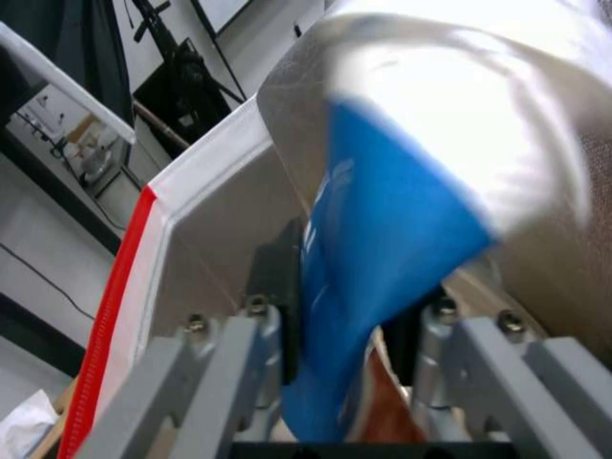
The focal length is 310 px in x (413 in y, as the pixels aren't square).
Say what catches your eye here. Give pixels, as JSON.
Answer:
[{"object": "cup", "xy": [389, 241]}]

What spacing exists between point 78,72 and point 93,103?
0.243 feet

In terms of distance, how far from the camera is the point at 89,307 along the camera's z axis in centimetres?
95.8

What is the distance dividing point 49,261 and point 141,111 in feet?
5.169

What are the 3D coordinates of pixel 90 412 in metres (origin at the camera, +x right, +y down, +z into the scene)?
(-0.117, 0.074, 0.167)

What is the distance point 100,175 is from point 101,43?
72.1 cm

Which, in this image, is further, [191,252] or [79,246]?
[79,246]

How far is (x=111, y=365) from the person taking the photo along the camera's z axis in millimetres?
183

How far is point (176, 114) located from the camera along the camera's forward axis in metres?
2.357

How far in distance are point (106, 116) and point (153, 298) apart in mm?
912

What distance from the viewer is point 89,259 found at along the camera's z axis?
108.2 centimetres

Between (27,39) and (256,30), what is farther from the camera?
(256,30)

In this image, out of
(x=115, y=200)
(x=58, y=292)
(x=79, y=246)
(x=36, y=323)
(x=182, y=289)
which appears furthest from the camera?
(x=115, y=200)

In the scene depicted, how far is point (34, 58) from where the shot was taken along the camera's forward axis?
80.3 centimetres

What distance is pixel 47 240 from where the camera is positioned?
93.1 centimetres

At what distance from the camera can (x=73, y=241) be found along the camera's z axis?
1045 millimetres

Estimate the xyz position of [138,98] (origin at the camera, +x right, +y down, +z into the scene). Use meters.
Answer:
(-1.215, -0.715, 2.222)

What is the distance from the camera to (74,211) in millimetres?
1096
